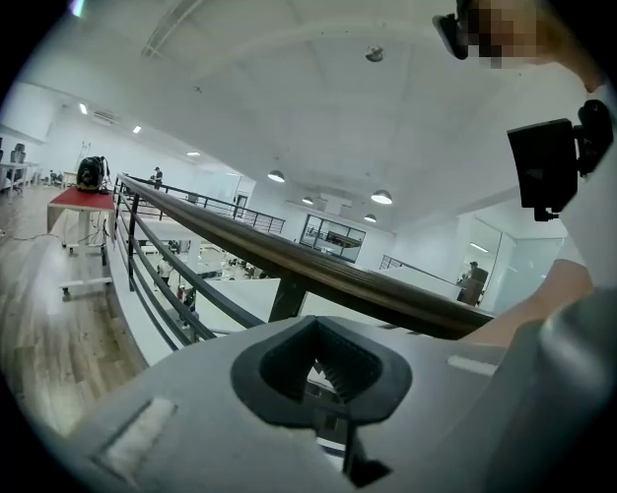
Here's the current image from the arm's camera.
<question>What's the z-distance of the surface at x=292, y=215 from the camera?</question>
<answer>Around 8.284 meters.</answer>
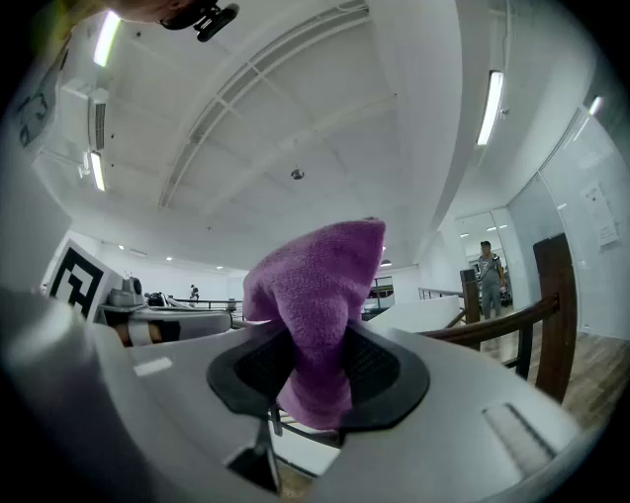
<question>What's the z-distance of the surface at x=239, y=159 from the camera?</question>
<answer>Around 2.357 meters.</answer>
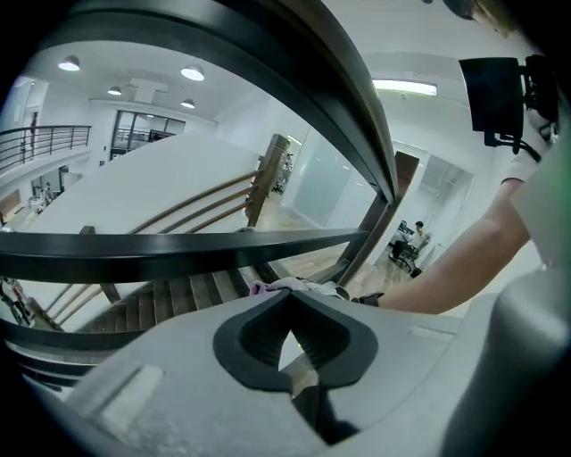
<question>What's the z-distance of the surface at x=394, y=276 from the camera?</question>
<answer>Around 2.250 meters.</answer>
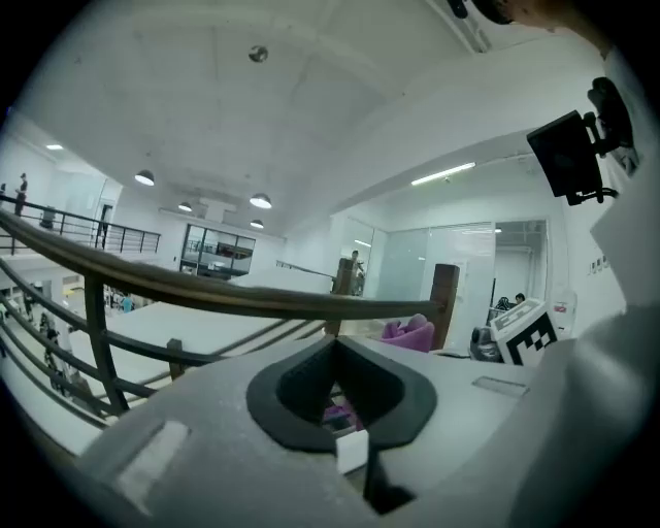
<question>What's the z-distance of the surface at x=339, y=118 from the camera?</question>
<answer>Around 2.170 meters.</answer>
